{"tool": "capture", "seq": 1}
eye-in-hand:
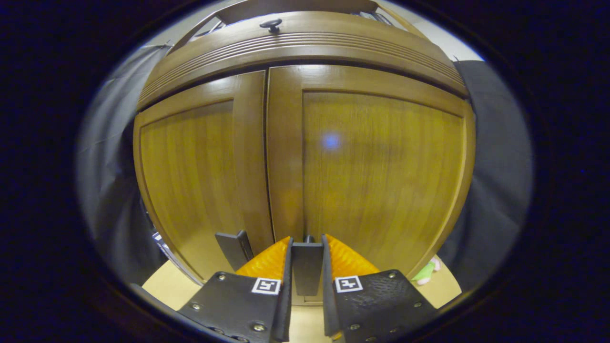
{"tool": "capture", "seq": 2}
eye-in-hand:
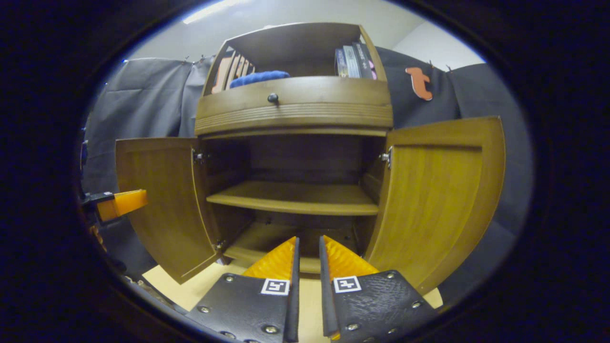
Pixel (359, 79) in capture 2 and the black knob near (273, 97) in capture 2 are 22.0 cm apart.
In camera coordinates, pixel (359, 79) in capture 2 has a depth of 29.1 cm.
